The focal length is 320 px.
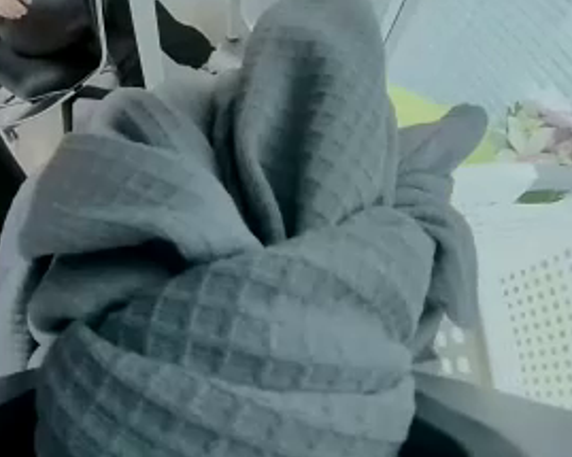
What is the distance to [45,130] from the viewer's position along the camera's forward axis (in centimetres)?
111.7

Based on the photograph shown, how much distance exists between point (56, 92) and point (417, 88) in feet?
3.531

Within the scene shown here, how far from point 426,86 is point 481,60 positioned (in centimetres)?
16.7

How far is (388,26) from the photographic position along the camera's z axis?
0.722 m

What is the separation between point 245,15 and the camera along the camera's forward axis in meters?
1.462

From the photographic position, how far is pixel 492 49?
535 mm

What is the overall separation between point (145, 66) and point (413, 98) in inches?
26.41

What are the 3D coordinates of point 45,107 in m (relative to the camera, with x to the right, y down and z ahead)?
(-1.030, -0.527, 1.090)

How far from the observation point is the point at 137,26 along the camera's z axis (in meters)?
0.626

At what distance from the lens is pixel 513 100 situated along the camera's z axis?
1.776 ft

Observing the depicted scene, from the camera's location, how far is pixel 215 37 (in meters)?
1.521

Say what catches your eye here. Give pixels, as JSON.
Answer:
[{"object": "cloth", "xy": [239, 358]}]

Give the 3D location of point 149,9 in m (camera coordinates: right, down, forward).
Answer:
(-0.297, -0.507, 0.598)

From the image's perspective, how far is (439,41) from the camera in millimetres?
638
